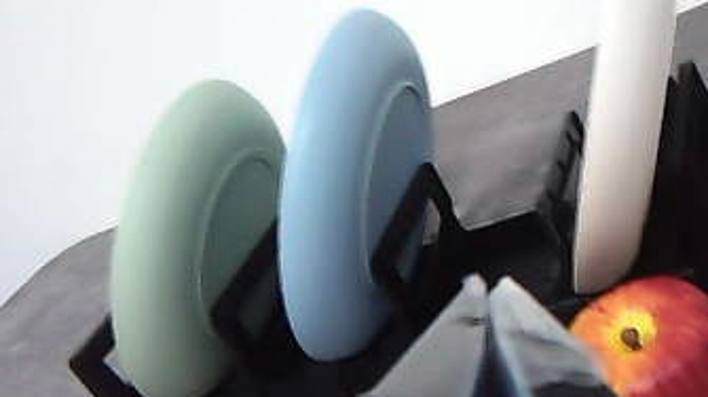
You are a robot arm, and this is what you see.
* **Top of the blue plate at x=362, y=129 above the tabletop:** 18 centimeters.
